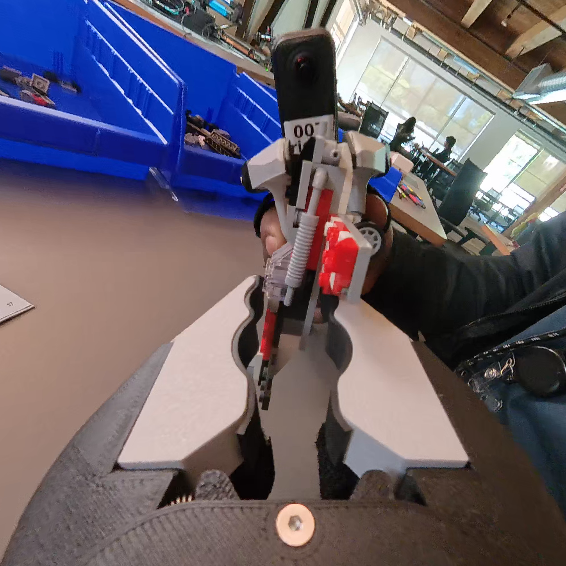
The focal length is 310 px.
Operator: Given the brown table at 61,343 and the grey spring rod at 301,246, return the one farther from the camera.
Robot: brown table
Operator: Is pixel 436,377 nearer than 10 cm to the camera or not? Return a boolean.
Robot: true
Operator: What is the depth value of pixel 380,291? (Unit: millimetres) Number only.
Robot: 310
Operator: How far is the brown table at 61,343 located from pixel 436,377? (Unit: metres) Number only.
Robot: 0.189
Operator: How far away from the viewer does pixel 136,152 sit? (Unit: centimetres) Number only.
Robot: 31.6
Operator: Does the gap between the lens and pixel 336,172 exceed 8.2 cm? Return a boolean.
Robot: true
